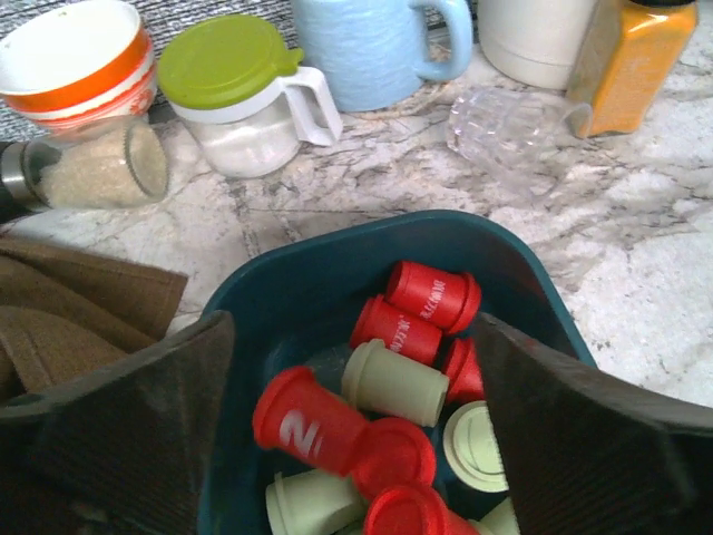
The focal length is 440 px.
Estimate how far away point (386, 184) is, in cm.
31.0
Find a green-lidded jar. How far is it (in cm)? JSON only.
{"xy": [240, 89], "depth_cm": 25.9}
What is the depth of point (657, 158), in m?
0.292
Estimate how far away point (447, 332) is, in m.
0.229
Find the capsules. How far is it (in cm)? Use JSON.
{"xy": [390, 385], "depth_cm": 19.4}
